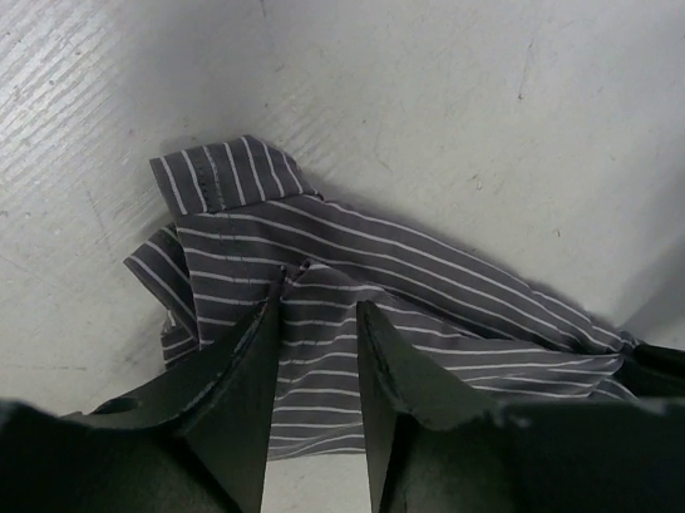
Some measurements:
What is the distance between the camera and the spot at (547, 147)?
7.8 inches
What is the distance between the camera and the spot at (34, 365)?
6.7 inches
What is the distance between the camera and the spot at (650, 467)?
1.2 inches
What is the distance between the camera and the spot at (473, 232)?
8.1 inches
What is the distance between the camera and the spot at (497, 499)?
1.2 inches
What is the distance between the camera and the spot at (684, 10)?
7.4 inches
